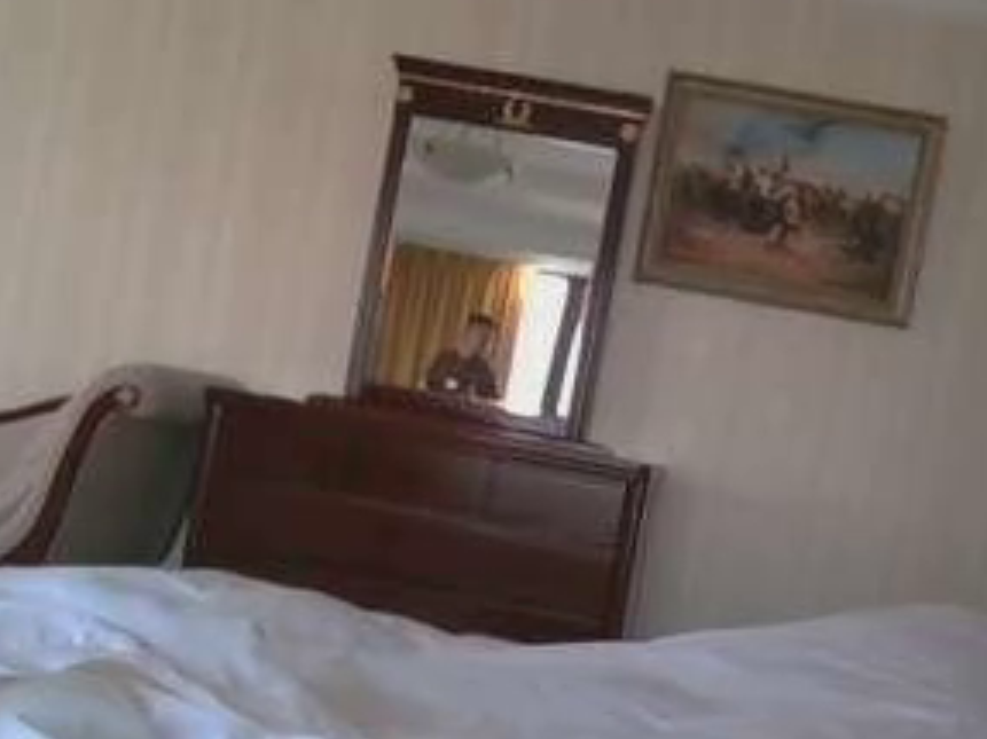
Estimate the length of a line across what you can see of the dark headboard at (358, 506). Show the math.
Actual size ≈ 112.7 cm
Edge pixels: (200, 478), (633, 555)
Size in the image = √((633 - 200)² + (555 - 478)²) = 440 px
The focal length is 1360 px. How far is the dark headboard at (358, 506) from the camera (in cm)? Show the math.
Distance = focal length · actual size / size in the image = 1360 · 112.7 / 440 = 348.3 cm
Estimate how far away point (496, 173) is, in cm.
382.4
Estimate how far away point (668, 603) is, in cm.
388.7
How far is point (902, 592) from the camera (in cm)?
385.1
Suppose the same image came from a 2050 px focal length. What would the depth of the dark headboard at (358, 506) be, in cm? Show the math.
Distance = focal length · actual size / size in the image = 2050 · 112.7 / 440 = 525.1 cm
